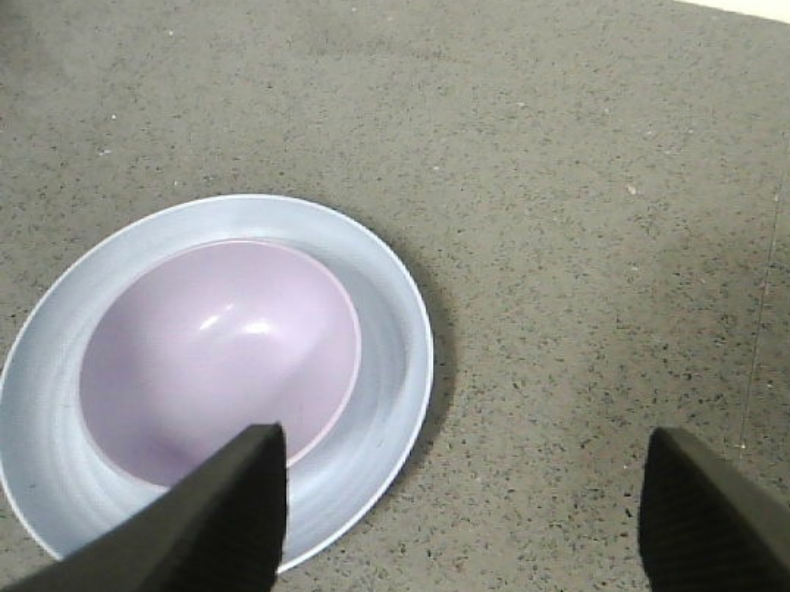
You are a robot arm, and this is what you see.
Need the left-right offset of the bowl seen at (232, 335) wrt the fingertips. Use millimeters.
Maybe 129 mm to the left.
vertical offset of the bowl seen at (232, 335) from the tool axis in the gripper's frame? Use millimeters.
Move 97 mm down.
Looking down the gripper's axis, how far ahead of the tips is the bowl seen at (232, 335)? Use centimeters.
Something like 27.2 cm.
